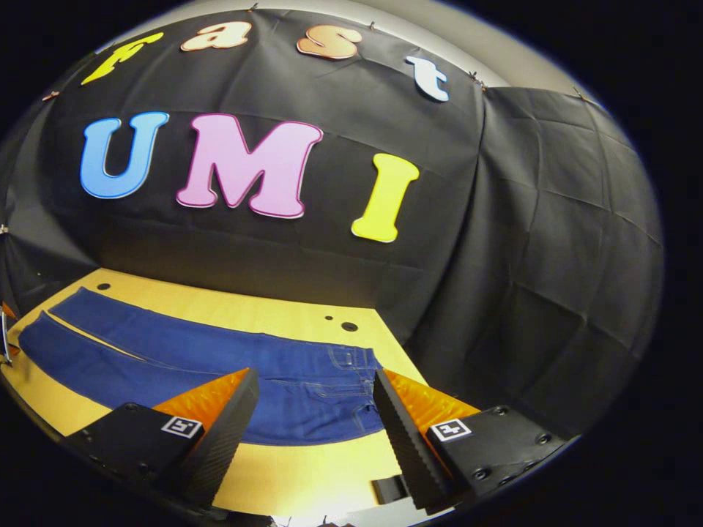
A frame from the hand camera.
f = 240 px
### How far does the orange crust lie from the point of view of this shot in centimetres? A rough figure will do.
Not in view.

### Give the depth of the spot at x=131, y=286 relative to the camera. I need it in centimetres. A rough figure will do.
54 cm.

